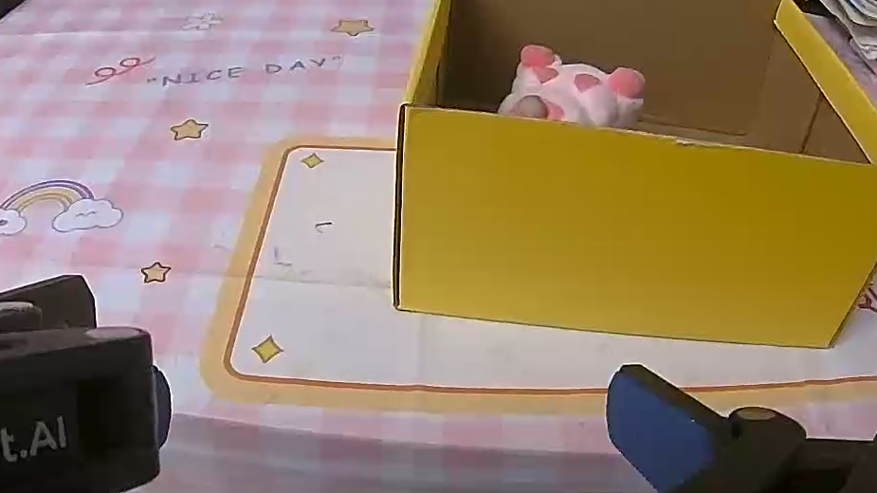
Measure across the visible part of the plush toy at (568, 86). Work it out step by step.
Actual size ≈ 8.1 cm
Opposite edges: (513, 79), (645, 96)
Size in pixels = sqrt((645 - 513)^2 + (96 - 79)^2) = 133 px
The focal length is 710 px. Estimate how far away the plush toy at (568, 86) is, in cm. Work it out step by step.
Depth = focal length * actual size / size in pixels = 710 * 8.1 / 133 = 43.2 cm
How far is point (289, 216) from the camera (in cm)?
41.6
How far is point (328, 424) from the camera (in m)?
0.30
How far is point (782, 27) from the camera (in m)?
0.42
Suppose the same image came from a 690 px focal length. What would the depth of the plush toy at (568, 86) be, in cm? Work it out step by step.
Depth = focal length * actual size / size in pixels = 690 * 8.1 / 133 = 42.0 cm
